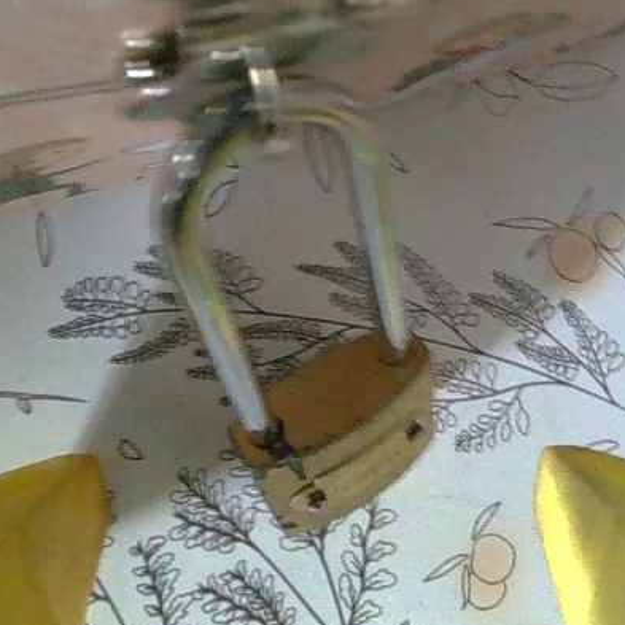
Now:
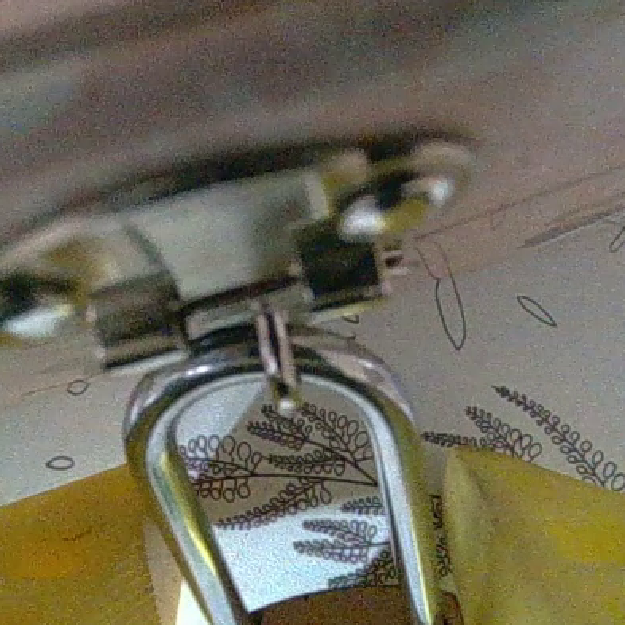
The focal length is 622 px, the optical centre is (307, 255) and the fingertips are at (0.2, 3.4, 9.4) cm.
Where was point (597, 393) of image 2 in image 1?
[437, 227]
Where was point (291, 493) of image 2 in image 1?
[182, 326]
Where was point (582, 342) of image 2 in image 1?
[426, 186]
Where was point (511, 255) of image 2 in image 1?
[377, 105]
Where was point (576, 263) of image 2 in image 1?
[423, 120]
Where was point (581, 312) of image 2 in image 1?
[426, 161]
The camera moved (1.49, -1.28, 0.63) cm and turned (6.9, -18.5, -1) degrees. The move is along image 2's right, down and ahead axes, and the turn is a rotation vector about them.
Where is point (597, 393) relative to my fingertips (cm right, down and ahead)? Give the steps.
In image 1: (437, 227)
Lens distortion: small
With the camera's turn undone = (437, 227) rotated by (-6.9, 18.5, 1) degrees = (671, 309)
Disparity in y = 309 − 393 = -84 px
Pixels from centre = 309 − 255 = 54 px
Depth = (focal length × move down − pixels from centre × move ahead) / disparity = (622 × (-1.28) − 54 × 0.63) / (-84) = (-796.16 − 34.02) / (-84) = -830.18 / (-84) = 9.9 cm
Right of the camera = (x − centre x) × depth / focal length = (597 − 307) × 9.9 / 622 = 4.6 cm
Down from the camera = (y − centre y) × depth / focal length = (393 − 255) × 9.9 / 622 = 2.2 cm
Offset = (right, down, depth) − fingertips = (4.6, 2.2, 9.9) − (0.2, 3.4, 9.4) = (4.4, -1.2, 0.5) cm
Is that point where the fingertips would close? maybe
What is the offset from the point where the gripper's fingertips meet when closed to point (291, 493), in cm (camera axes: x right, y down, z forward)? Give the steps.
In image 1: (182, 326)
Lens distortion: small
With the camera's turn undone = (182, 326) rotated by (-6.9, 18.5, 1) degrees = (383, 402)
Disparity in x = 383 − 291 = 92 px
Pixels from centre = 383 − 307 = 76 px
Depth = (focal length × move right − pixels from centre × move ahead) / disparity = (622 × 1.49 − 76 × 0.63) / 92 = (926.78 − 47.88) / 92 = 878.9 / 92 = 9.6 cm
Right of the camera = (x − centre x) × depth / focal length = (291 − 307) × 9.6 / 622 = -0.2 cm
Down from the camera = (y − centre y) × depth / focal length = (493 − 255) × 9.6 / 622 = 3.7 cm
Offset = (right, down, depth) − fingertips = (-0.2, 3.7, 9.6) − (0.2, 3.4, 9.4) = (-0.4, 0.3, 0.2) cm
Is that point where the fingertips would close? yes
